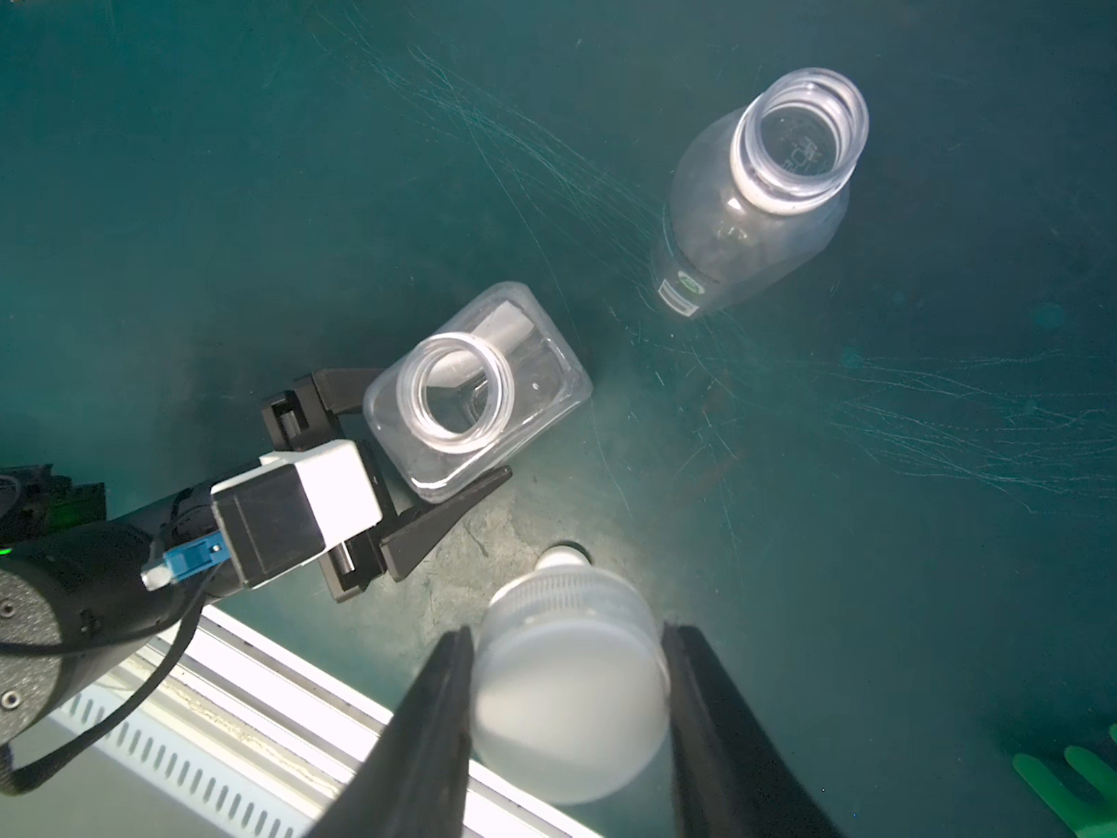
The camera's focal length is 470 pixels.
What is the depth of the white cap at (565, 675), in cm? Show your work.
Actual span ≈ 3.6 cm
Edges: (472, 675), (668, 675)
Apparent span = 668 - 472 = 196 px
Depth = focal length × actual span / apparent span = 470 × 3.6 / 196 = 8.6 cm
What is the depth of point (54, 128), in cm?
36.9
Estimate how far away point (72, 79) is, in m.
0.37
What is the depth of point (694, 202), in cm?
19.5
